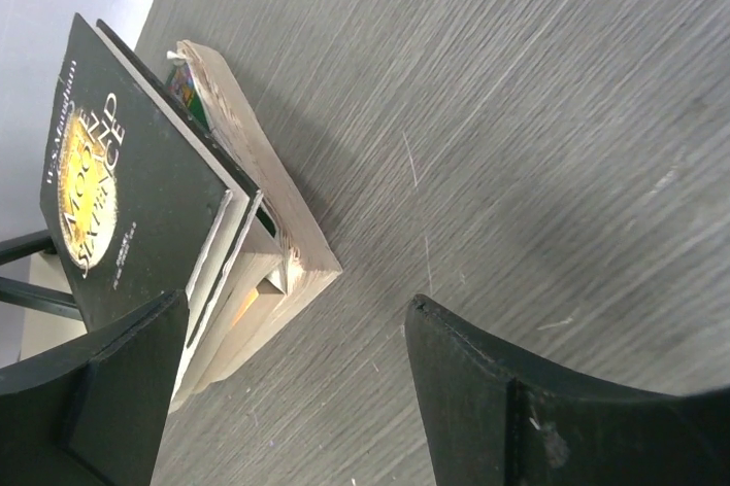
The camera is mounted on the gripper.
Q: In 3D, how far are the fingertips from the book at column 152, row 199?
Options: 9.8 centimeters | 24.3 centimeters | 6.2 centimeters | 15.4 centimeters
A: 9.8 centimeters
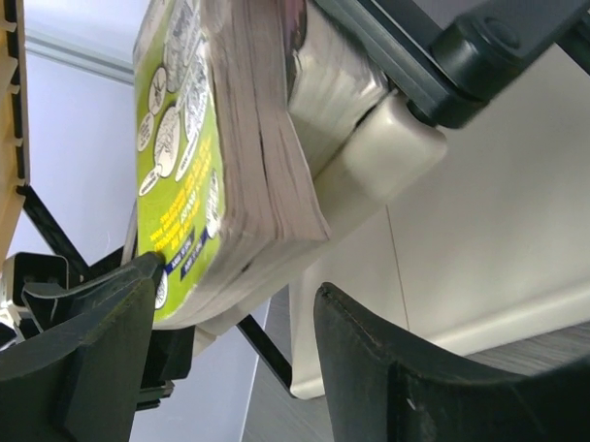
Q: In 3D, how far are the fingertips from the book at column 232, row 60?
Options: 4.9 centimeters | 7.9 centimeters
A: 7.9 centimeters
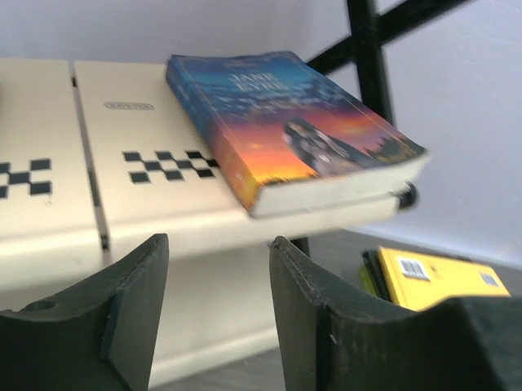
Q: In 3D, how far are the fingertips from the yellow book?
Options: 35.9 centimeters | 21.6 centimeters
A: 35.9 centimeters
